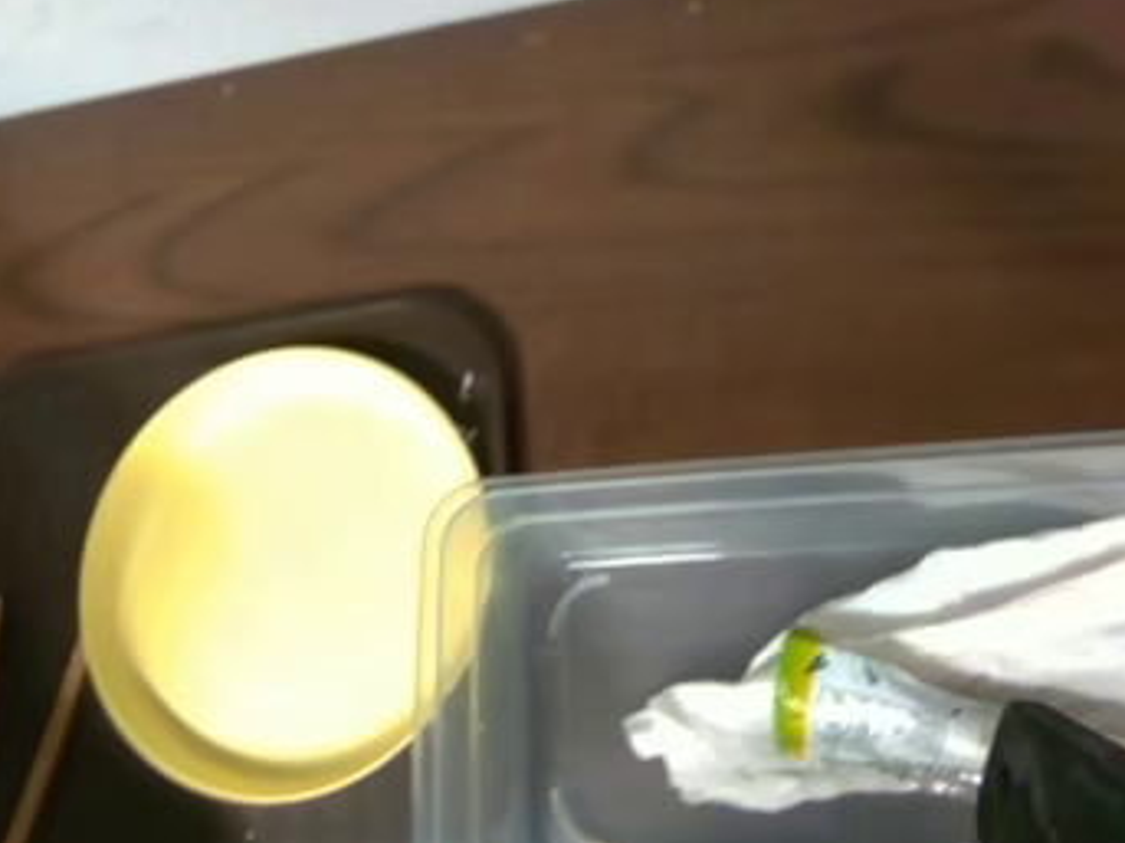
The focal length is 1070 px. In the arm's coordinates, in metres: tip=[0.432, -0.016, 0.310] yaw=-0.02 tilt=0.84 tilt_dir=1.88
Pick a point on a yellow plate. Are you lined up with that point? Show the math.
Yellow plate: at (250, 555)
Spot straight below the gripper: (742, 795)
Error right in the image ≈ -0.198 m
Error up in the image ≈ 0.095 m
Image right, in the arm's axes = (cos(yaw), sin(yaw)) = (cos(-0.02), sin(-0.02)) = (1.000, -0.020)
Image up, in the arm's axes = (-sin(yaw), cos(yaw)) = (0.020, 1.000)
Move = error right × image right + error up × image up = -0.198 × (1.000, -0.020) + 0.095 × (0.020, 1.000) = (-0.196, 0.099) m
New position = tip + move = (0.432, -0.016) + (-0.196, 0.099) = (0.236, 0.083) m
Distance to move = √((-0.196)² + 0.099²) = 0.220 m
Lined up (within 0.02 m)? 0.220 ≥ 0.02, so no
